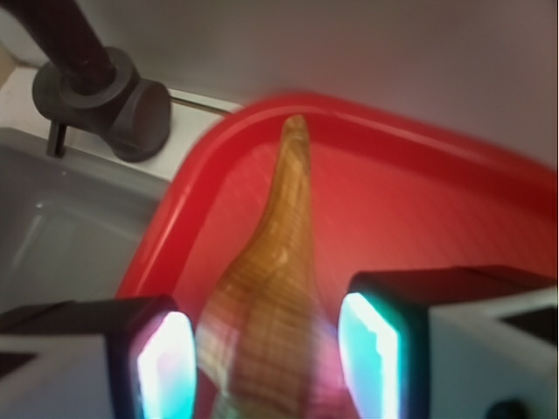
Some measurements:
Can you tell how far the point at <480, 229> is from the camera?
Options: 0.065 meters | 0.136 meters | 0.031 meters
0.136 meters
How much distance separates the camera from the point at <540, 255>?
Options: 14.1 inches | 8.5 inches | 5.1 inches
5.1 inches
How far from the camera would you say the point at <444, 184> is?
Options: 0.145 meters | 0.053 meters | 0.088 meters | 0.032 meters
0.145 meters
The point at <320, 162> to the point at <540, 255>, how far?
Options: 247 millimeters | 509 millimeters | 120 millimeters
120 millimeters
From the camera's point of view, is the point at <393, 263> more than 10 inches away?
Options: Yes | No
No
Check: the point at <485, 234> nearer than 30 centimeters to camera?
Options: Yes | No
Yes
